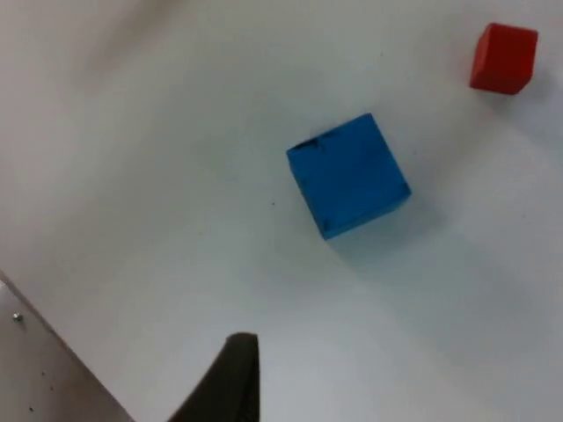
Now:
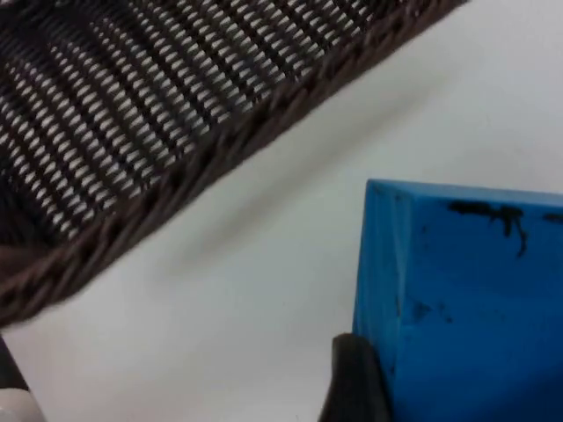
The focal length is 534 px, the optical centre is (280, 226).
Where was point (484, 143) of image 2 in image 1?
out of view
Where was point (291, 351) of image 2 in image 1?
[256, 130]
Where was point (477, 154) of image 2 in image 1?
out of view
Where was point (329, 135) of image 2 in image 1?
out of view
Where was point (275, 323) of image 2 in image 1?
[232, 101]
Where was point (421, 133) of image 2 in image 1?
out of view
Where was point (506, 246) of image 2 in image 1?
moved
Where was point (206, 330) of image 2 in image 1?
[149, 122]
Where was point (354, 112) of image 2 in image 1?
out of view
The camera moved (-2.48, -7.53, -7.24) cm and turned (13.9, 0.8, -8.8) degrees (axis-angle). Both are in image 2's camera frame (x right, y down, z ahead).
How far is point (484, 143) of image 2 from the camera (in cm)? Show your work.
Same point in image 1: out of view, so can't triangulate
Depth ≈ 46.8 cm
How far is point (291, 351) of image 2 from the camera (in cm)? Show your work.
Same point in image 1: (256, 130)
Lens distortion: small
With the camera's turn undone = (256, 130) rotated by (-13.9, -0.8, 8.8) degrees = (254, 257)
Parallax in y = 257 - 351 = -94 px
Pixels from centre = 257 - 226 = 31 px
Depth = (focal length × move down - pixels from centre × move ahead) / parallax = (534 × (-7.53) - 31 × (-7.24)) / (-94) = (-4021.02 - (-224.44)) / (-94) = -3796.58 / (-94) = 40.4 cm
